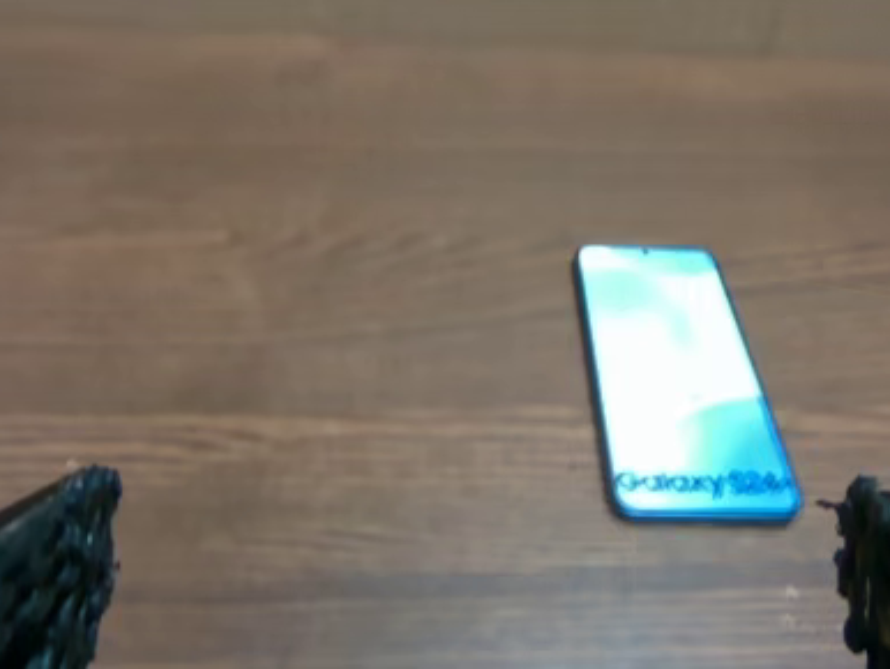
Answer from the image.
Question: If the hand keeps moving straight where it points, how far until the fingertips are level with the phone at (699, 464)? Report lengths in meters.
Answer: 0.164 m.

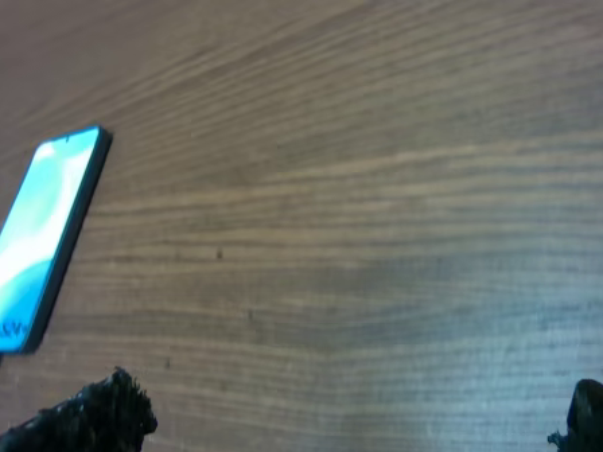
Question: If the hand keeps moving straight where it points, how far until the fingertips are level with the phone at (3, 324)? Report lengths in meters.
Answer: 0.140 m.

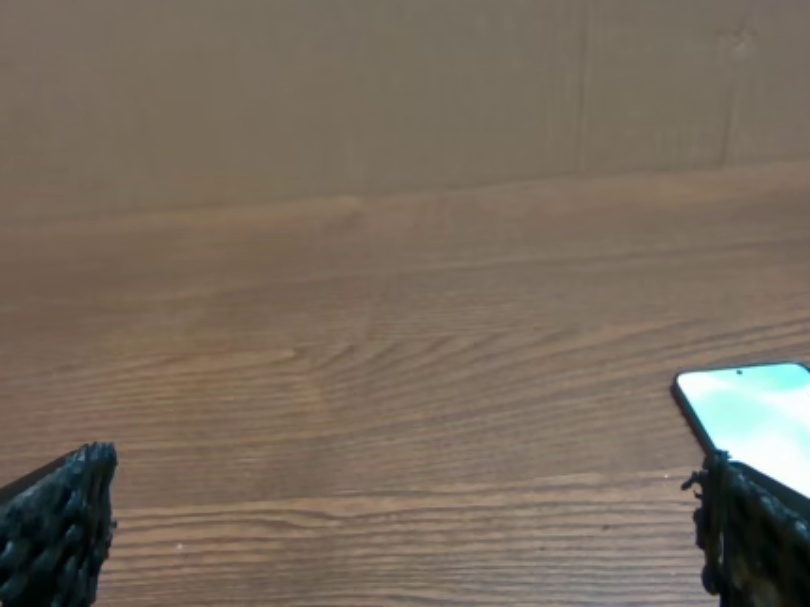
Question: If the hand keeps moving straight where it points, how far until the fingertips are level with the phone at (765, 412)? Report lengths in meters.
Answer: 0.176 m.

